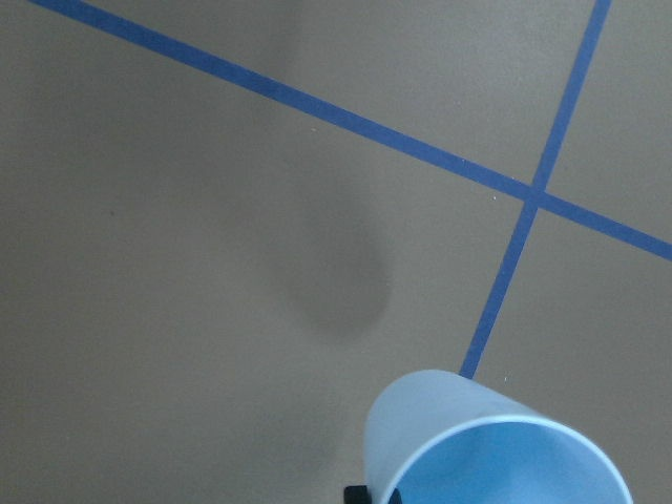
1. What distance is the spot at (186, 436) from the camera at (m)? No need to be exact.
0.28 metres
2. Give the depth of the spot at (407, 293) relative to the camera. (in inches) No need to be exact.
11 inches
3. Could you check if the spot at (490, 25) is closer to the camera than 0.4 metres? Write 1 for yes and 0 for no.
1
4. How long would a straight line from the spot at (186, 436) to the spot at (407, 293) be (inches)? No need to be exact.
6 inches
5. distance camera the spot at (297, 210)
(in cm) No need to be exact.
28 centimetres
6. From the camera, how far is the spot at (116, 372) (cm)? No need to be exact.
27 centimetres
